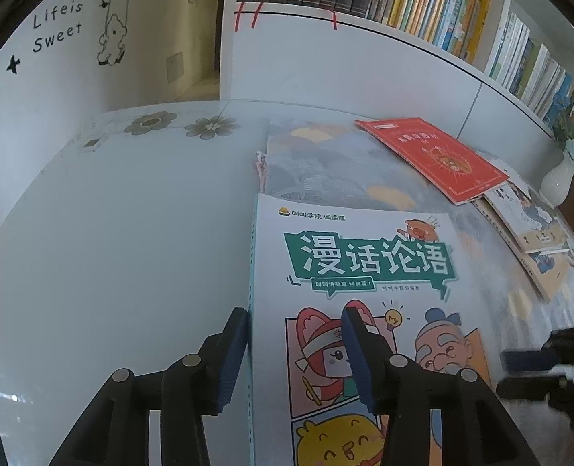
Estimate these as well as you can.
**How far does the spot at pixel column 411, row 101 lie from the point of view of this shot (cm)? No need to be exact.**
Somewhere near 38 cm.

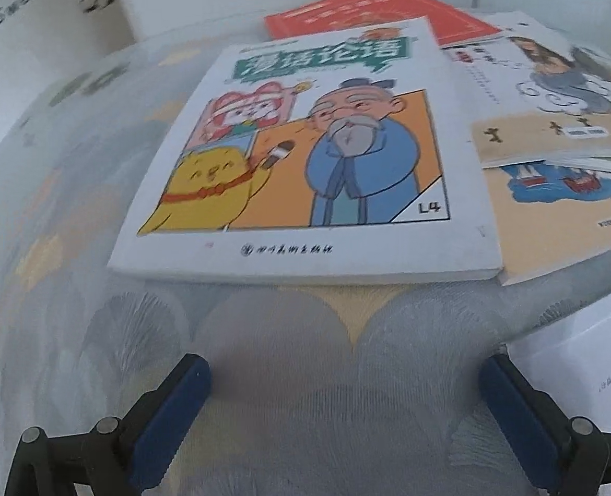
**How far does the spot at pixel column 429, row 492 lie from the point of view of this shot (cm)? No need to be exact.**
Somewhere near 8 cm.

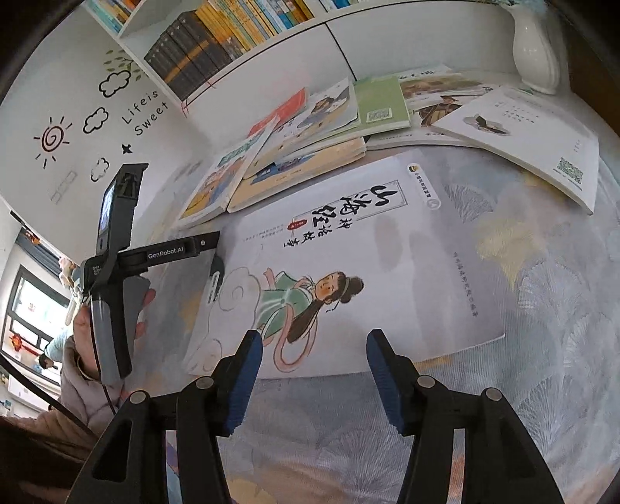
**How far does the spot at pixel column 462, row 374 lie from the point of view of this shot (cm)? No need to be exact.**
Somewhere near 9 cm.

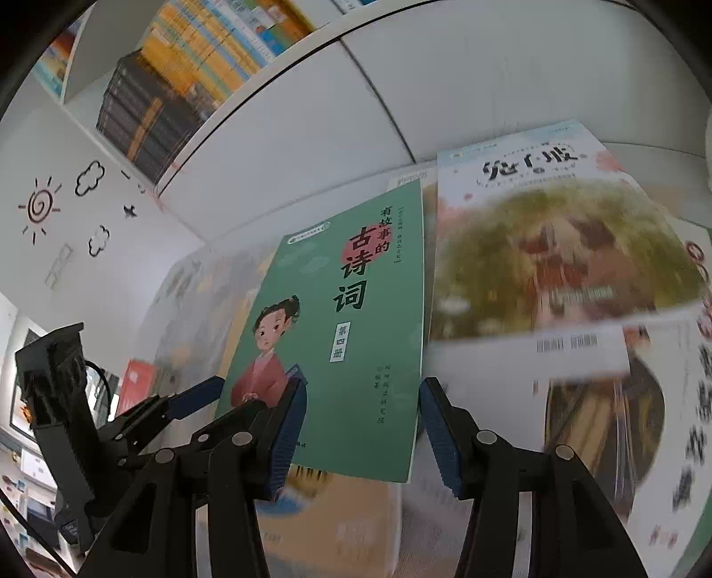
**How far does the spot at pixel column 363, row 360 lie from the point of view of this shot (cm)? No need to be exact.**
Somewhere near 15 cm.

